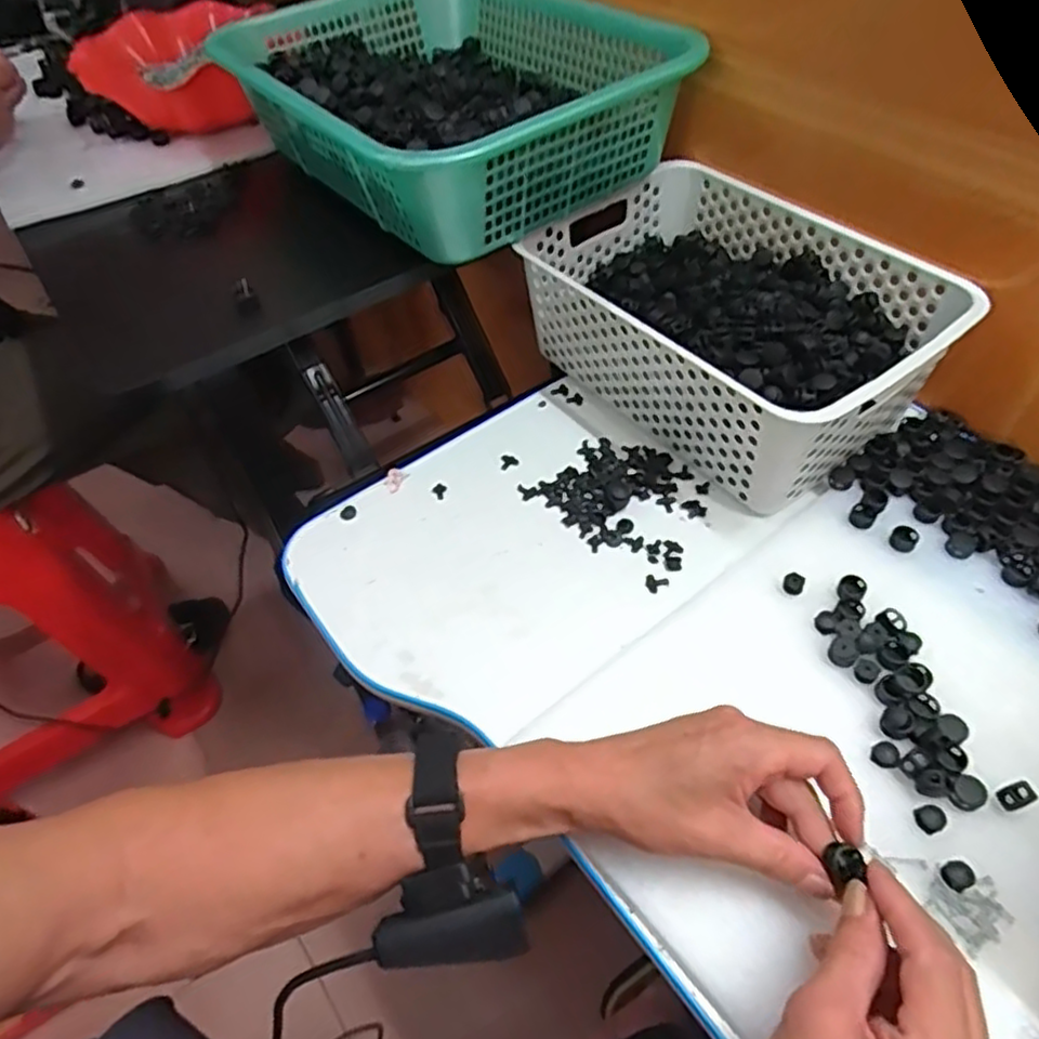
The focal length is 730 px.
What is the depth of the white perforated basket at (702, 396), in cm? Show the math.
Opposite edges: (593, 206), (893, 427)
True span ≈ 30.0 cm
Span in the image = √((893 − 593)² + (427 − 206)²) = 373 px
Depth = focal length × true span ÷ span in the image = 730 × 30.0 ÷ 373 = 58.7 cm
